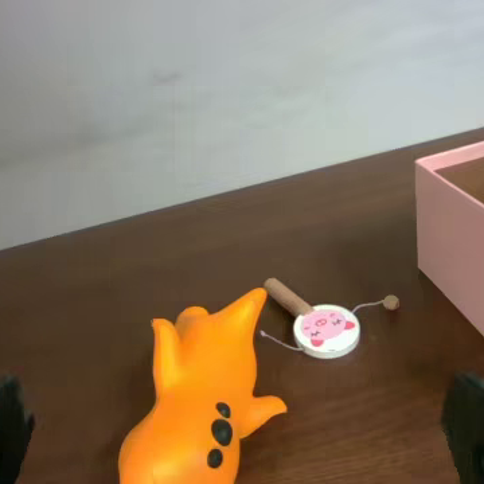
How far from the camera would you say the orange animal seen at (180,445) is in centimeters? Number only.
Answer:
21.1
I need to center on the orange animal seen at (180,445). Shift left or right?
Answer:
left
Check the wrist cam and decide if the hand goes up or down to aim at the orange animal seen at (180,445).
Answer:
down
